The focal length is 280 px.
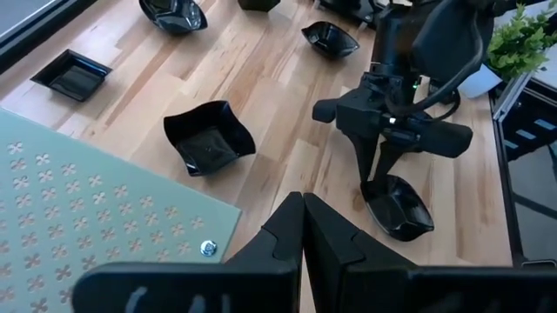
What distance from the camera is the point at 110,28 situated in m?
0.411

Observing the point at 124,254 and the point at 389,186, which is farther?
the point at 389,186

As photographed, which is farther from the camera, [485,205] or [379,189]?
[485,205]

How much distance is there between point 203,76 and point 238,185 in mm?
180

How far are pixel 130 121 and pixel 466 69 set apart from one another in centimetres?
36.4

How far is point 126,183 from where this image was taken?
6.62 inches

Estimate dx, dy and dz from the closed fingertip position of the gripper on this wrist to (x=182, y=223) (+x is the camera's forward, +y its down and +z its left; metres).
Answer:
(0.056, 0.019, 0.068)

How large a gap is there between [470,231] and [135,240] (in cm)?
45.1

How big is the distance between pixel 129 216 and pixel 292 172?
0.801ft

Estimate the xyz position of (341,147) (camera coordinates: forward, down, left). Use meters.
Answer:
(0.424, -0.017, -0.092)

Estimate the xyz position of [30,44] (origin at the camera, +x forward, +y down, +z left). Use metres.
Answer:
(0.358, -0.146, 0.320)

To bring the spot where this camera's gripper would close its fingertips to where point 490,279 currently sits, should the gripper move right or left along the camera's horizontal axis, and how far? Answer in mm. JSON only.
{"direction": "right", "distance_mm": 17}

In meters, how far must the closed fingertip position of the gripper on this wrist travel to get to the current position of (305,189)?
0.266

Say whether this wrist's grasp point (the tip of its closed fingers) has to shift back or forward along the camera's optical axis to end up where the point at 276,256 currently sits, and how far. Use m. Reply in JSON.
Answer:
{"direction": "back", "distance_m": 0.050}

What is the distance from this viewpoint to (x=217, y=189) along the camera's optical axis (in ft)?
1.120

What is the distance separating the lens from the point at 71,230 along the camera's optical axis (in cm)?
14.9

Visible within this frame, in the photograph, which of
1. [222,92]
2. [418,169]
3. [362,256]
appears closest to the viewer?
[362,256]

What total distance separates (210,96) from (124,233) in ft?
0.918

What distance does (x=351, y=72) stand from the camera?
513 mm

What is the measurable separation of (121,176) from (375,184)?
0.302 meters

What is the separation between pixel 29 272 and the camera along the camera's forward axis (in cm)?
13.6

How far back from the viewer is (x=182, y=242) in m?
0.161

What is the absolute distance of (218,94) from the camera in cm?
40.8

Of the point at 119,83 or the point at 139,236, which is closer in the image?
the point at 139,236

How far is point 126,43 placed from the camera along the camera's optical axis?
40.6 cm

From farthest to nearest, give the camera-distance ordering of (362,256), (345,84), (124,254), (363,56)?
1. (363,56)
2. (345,84)
3. (124,254)
4. (362,256)

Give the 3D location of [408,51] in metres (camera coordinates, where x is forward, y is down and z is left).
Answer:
(0.267, -0.102, -0.122)
